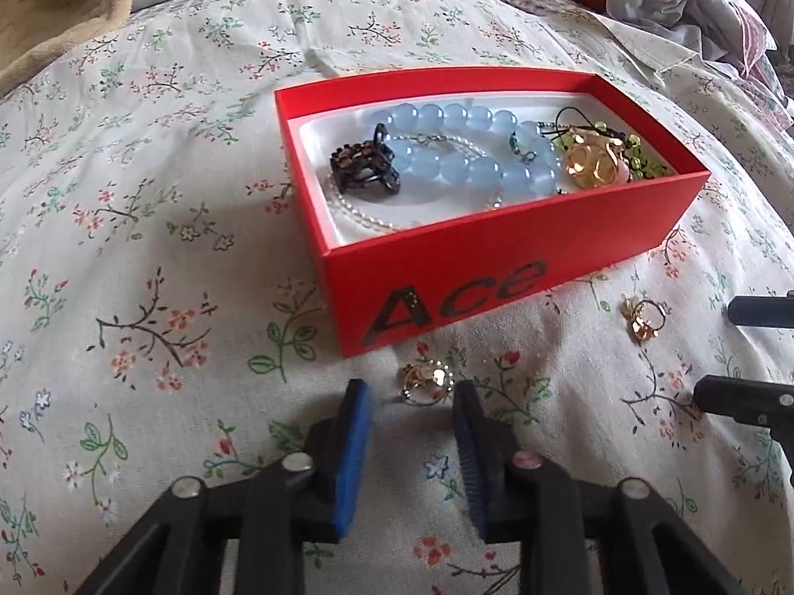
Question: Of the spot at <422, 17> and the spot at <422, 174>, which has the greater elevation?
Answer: the spot at <422, 174>

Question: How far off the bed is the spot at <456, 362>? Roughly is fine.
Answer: 0 cm

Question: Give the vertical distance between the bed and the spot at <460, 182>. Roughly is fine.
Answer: 4 cm

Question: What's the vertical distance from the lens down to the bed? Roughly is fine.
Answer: 12 cm

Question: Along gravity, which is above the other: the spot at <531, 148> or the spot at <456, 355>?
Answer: the spot at <531, 148>

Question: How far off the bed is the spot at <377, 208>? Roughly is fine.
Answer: 4 cm

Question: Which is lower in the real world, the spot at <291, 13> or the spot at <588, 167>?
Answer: the spot at <291, 13>

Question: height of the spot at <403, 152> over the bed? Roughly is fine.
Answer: 4 cm

